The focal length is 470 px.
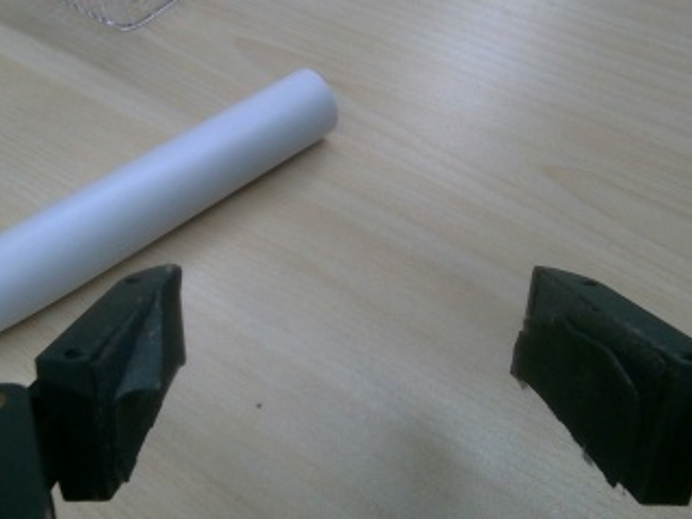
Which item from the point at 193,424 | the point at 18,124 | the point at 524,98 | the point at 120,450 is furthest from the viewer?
the point at 524,98

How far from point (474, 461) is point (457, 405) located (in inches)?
0.61

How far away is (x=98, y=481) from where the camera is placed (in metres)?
0.063

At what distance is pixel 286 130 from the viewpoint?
165 millimetres

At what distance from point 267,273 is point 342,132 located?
0.071 m

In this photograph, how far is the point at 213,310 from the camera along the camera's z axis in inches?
5.71

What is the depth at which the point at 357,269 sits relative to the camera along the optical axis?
0.523ft

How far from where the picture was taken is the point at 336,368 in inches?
5.55

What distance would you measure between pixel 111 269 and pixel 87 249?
0.012 m

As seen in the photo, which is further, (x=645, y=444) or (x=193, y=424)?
(x=193, y=424)

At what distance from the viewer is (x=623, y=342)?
0.240 feet

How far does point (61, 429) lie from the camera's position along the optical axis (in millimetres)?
61

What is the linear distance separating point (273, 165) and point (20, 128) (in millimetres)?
101

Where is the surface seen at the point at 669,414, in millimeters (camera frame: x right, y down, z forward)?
(44, 21, 67)

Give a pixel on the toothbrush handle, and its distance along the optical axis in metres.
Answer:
[111,210], 0.140 metres

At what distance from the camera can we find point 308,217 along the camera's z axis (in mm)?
168

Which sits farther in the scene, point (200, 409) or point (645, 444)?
point (200, 409)

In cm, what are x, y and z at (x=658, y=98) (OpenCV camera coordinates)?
(14.3, -7.4, 22.6)
